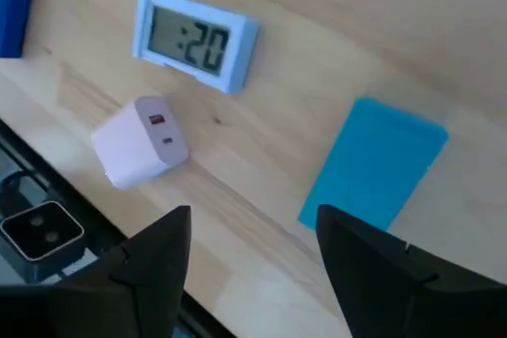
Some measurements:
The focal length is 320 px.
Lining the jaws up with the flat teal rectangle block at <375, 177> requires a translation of 48 mm right and 7 mm up.
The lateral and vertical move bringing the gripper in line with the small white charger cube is 60 mm left and 7 mm up.
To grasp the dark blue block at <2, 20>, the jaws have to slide left.
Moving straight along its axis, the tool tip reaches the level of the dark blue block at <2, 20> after 146 mm.
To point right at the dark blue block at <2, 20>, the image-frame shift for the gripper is up.
